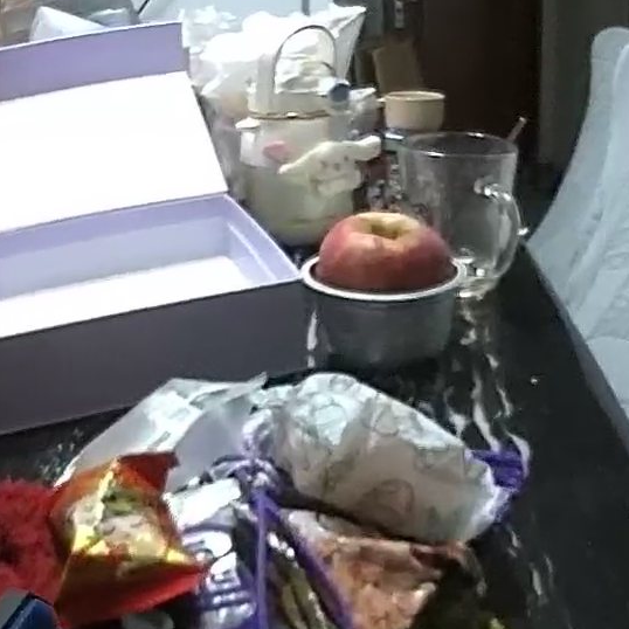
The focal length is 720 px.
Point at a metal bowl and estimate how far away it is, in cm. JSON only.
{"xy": [374, 331], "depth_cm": 40.0}
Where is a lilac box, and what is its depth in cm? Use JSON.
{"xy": [115, 268], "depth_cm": 57.1}
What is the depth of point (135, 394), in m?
0.40
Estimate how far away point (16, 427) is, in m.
0.38
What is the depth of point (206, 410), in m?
0.28
